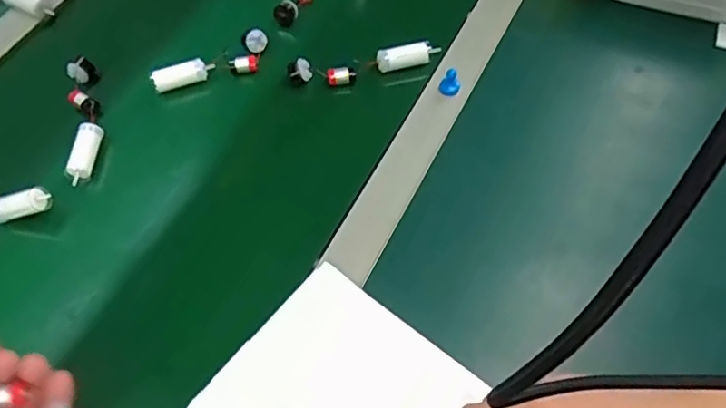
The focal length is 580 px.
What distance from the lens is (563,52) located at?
596mm

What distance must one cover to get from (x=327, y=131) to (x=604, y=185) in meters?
0.269

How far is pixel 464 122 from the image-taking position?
60.6 centimetres

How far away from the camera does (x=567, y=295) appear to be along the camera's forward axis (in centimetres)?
42.9

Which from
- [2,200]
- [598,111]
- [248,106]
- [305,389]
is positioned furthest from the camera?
[248,106]

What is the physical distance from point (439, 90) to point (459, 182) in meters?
0.090

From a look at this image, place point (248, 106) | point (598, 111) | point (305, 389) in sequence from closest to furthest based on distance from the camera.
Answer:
point (305, 389) → point (598, 111) → point (248, 106)

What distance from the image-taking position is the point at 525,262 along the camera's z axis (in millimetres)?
464

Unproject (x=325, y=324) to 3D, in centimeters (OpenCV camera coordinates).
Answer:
(-2.8, 8.9, 42.7)

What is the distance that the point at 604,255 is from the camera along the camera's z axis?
0.443m

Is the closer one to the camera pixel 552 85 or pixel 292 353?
pixel 292 353

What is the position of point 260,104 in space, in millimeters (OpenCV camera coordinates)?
(-103, -101, 584)

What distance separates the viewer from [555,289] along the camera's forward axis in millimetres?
437

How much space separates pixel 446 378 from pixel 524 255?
0.125 m

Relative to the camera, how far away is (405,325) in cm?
42.6

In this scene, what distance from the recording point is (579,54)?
58.6cm

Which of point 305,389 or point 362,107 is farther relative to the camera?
point 362,107

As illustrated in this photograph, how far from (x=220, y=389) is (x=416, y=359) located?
0.140 meters

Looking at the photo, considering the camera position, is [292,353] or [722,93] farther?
[722,93]

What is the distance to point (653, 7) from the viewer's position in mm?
582

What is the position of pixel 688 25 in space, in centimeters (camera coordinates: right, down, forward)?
(32.9, -18.0, 58.2)

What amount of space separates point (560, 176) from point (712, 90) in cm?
17.9

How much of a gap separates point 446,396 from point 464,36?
35.1 centimetres
